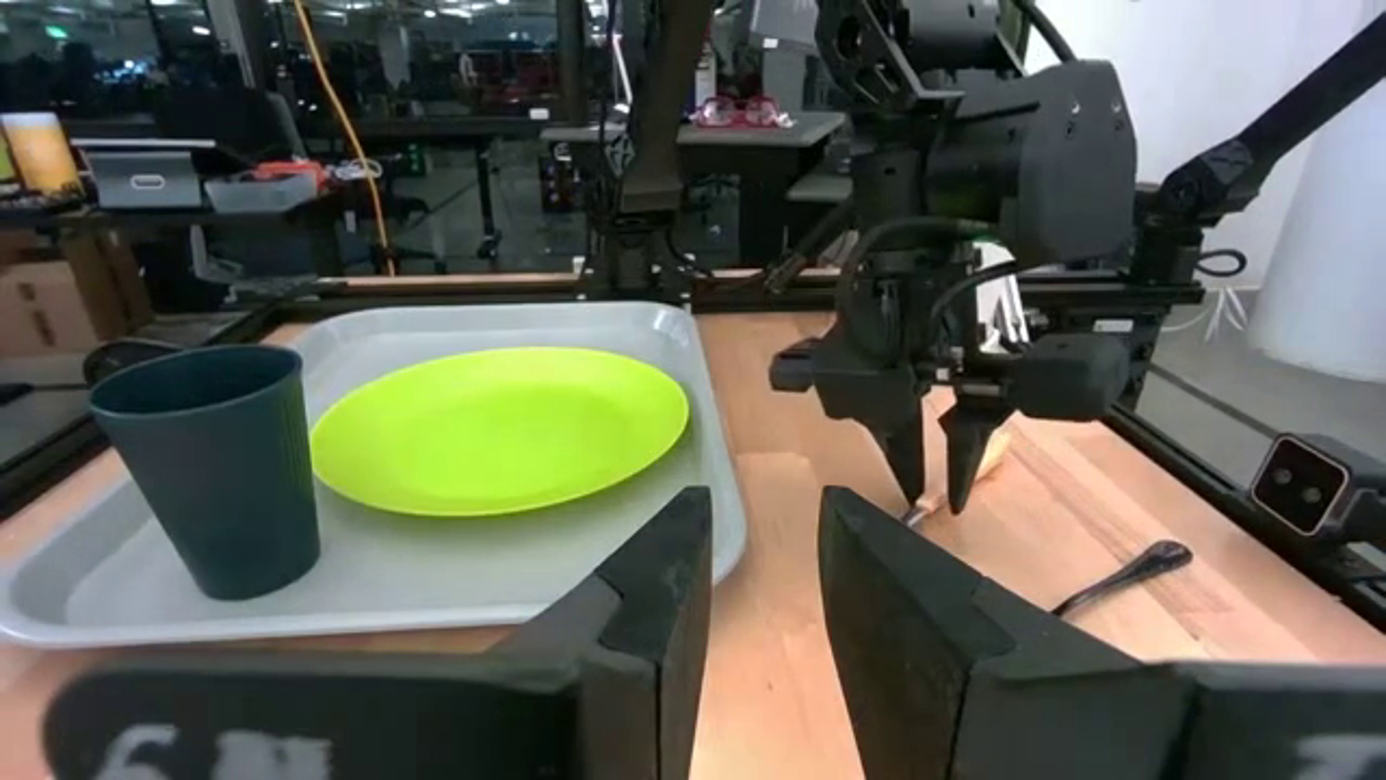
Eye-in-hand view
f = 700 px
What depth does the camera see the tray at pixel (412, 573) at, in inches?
13.9
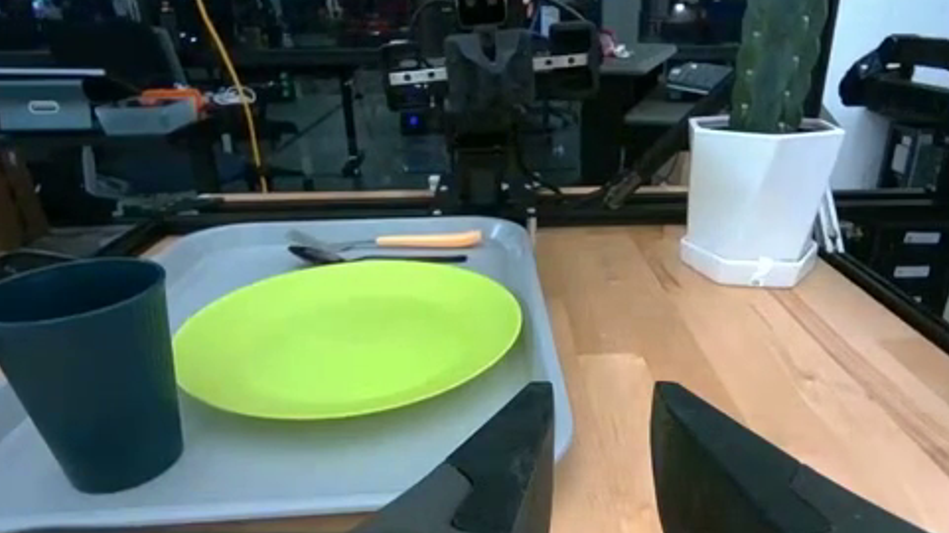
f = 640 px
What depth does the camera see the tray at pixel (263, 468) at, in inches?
13.8
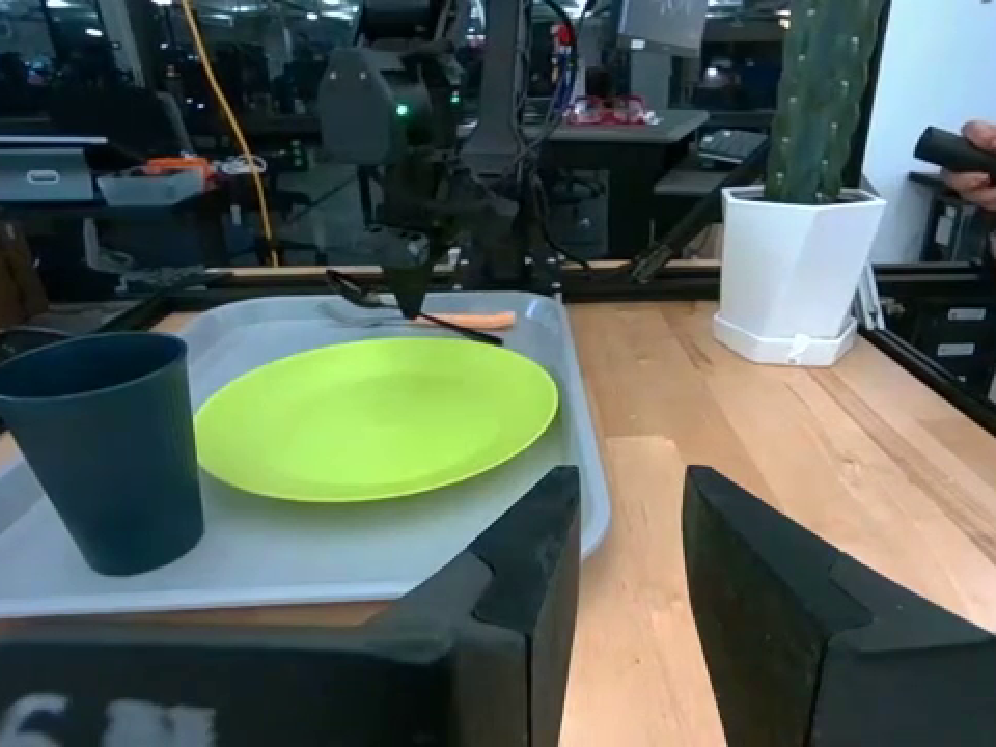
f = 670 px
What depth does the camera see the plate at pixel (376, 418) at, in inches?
19.1
